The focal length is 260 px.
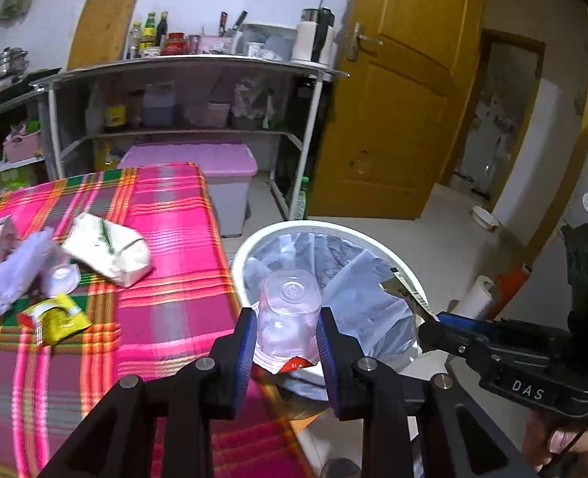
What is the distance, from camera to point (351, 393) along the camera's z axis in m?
0.068

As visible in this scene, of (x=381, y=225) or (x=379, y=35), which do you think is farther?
(x=381, y=225)

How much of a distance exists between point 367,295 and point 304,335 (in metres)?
0.292

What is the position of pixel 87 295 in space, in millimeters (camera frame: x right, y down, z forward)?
(-184, 49, 171)

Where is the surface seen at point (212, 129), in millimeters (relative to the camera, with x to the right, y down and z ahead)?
(-363, -495, 1035)

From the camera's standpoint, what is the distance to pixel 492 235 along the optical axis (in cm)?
177.5

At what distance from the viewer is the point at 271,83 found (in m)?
1.102

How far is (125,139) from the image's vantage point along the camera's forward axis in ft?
3.220

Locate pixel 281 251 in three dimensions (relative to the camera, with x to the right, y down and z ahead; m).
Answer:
(-0.018, 0.017, 0.362)

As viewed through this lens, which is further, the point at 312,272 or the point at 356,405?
the point at 312,272

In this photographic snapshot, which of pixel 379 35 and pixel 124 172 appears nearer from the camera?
pixel 124 172

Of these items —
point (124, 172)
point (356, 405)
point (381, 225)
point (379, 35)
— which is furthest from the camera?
point (381, 225)

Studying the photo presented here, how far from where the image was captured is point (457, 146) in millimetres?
2229

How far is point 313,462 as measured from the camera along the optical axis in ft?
1.477

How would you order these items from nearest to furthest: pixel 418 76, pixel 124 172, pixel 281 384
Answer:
pixel 281 384, pixel 124 172, pixel 418 76

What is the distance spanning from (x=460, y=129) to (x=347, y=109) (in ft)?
6.362

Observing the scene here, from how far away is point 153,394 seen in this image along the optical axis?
6.0 centimetres

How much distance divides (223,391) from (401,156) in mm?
1413

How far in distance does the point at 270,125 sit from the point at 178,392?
1.233 metres

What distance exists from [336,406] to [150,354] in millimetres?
146

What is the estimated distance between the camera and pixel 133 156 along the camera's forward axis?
855mm

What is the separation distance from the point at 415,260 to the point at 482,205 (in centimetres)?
204.0

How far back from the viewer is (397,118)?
3.613 feet
